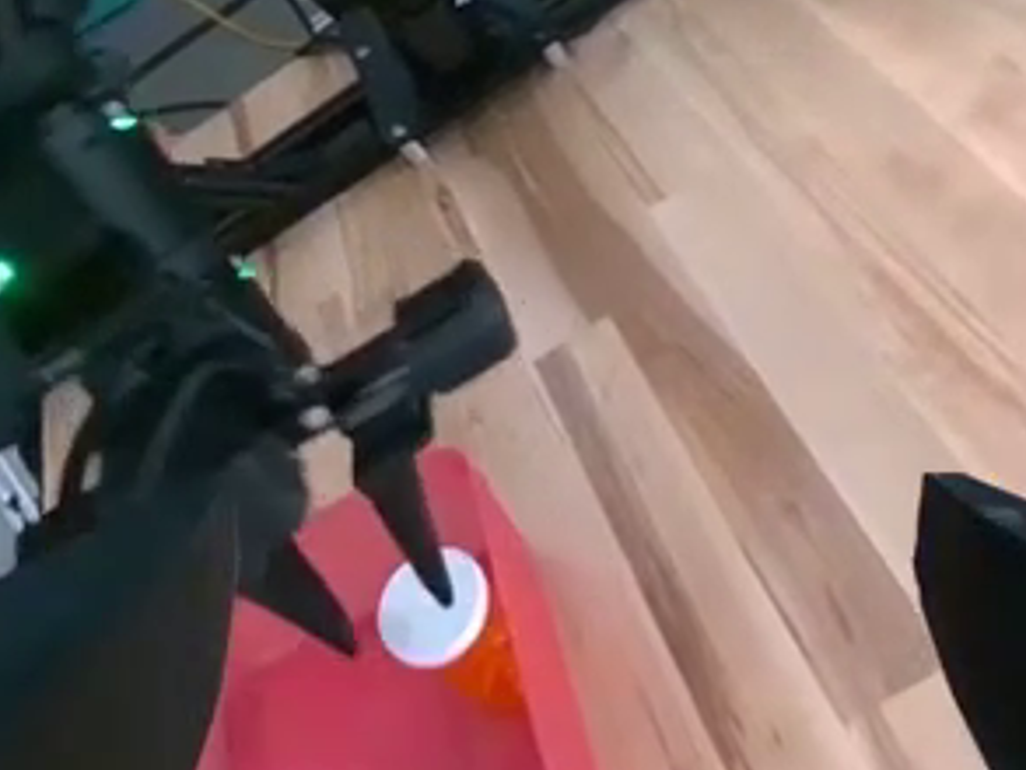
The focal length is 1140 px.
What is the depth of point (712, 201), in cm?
57.3
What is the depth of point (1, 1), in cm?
30.0
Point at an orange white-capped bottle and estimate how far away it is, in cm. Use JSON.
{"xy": [446, 638], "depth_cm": 41.8}
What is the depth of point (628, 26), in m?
0.693
